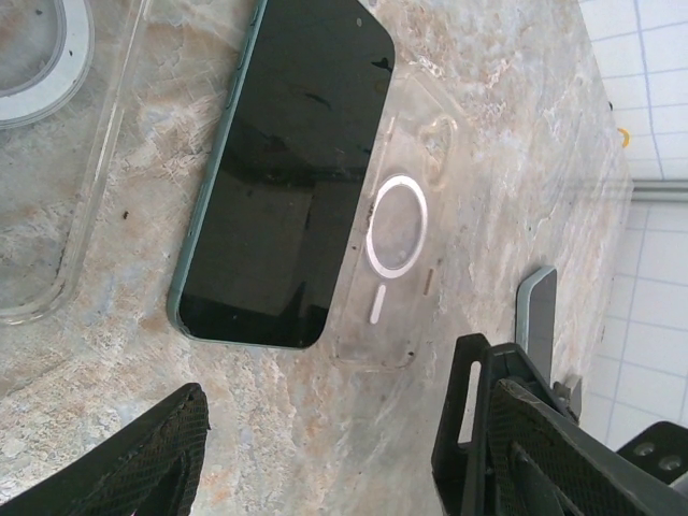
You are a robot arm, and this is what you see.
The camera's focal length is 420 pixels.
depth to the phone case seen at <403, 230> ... 235 mm.
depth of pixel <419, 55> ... 226 mm.
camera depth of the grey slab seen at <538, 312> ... 385 mm.
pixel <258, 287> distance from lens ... 159 mm.
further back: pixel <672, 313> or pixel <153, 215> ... Pixel <672, 313>.
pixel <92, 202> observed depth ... 121 mm.
